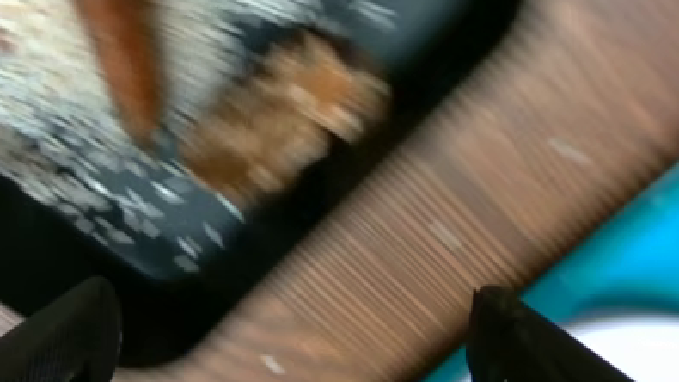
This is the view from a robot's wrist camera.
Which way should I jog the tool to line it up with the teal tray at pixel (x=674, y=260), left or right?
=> right
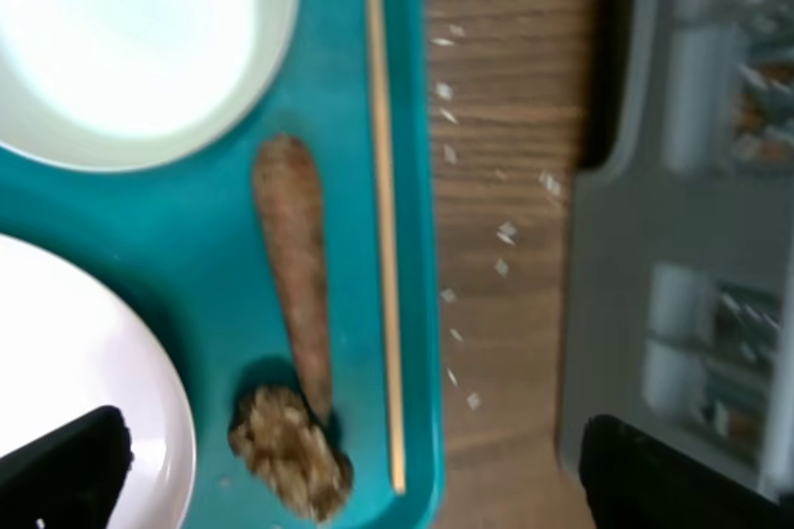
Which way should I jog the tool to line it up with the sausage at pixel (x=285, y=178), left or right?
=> left
